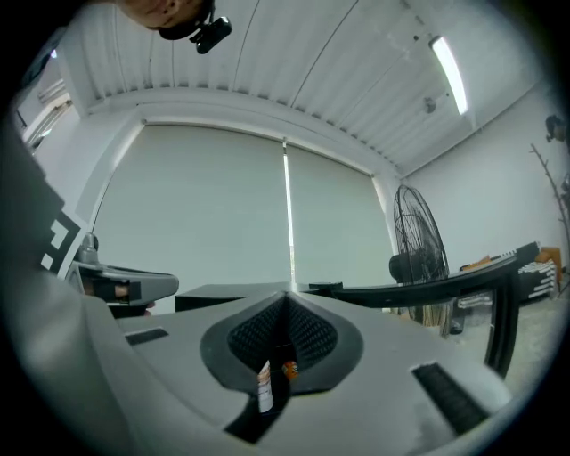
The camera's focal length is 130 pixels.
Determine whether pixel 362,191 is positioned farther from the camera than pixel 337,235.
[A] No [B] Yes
B
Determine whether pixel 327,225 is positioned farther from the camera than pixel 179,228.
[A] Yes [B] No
A
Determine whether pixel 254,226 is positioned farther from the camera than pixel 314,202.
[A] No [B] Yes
A
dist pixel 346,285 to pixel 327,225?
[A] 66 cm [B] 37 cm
A
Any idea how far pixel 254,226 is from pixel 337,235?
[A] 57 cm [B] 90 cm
B
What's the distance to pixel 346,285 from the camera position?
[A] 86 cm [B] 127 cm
B
